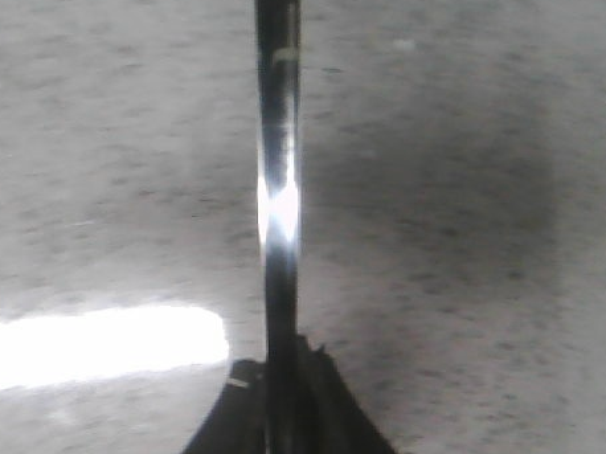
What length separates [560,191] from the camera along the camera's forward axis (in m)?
0.224

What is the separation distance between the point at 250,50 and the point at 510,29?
85 mm

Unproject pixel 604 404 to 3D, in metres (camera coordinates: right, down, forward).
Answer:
(0.104, 0.061, 0.232)

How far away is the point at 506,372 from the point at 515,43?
11.0 centimetres

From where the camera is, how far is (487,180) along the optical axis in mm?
221

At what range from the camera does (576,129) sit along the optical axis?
222mm

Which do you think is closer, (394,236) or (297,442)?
(297,442)

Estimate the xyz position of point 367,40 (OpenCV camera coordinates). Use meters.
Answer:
(0.021, -0.061, 0.214)

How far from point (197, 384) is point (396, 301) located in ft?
0.239

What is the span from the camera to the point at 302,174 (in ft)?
0.707

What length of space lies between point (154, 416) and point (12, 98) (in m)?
0.114

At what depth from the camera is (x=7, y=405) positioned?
21.4cm

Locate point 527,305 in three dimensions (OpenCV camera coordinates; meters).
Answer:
(0.076, 0.027, 0.226)

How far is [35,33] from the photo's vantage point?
0.671 feet

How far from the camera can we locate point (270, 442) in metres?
0.106

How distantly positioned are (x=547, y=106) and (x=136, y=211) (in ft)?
0.458

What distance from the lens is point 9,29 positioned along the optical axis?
204mm

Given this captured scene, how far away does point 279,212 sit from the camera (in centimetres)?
9.0

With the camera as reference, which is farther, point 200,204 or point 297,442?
point 200,204

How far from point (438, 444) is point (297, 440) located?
0.138m
